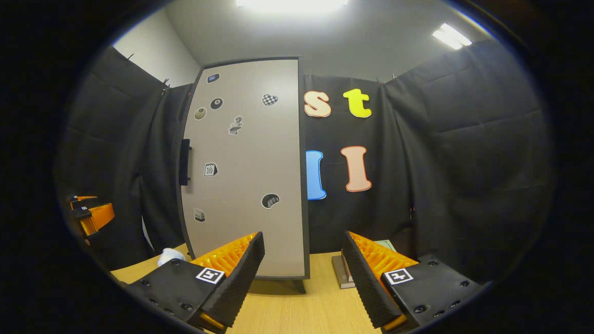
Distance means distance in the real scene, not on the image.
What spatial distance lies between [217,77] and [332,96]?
0.821m

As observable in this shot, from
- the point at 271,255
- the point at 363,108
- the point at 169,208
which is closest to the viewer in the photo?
the point at 271,255

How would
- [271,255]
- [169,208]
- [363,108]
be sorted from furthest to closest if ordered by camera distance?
[363,108], [169,208], [271,255]

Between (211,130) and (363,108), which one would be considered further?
(363,108)

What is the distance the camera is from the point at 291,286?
17.17 inches

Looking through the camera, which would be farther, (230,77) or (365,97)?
(365,97)

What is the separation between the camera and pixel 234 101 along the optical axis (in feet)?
1.414

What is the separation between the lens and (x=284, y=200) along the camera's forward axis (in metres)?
0.406

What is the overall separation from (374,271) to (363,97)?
4.006ft

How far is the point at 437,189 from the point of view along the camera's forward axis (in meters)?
0.641

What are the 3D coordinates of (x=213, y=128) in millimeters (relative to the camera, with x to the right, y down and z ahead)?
(-247, -127, 421)

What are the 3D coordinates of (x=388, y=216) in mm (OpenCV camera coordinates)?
(557, 346, 845)

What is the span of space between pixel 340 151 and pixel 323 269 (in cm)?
74.4

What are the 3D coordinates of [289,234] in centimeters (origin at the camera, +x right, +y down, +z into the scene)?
(-2.0, 20.2, 39.8)

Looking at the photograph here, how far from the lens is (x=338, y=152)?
96.1 cm

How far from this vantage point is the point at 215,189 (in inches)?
15.94

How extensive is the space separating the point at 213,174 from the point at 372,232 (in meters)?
0.960

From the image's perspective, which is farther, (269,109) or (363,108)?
(363,108)

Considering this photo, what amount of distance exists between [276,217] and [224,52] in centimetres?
264.5

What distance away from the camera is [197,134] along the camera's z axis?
0.419m

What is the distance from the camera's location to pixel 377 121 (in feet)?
3.230

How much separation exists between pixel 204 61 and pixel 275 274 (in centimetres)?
292.2

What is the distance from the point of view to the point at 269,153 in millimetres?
417
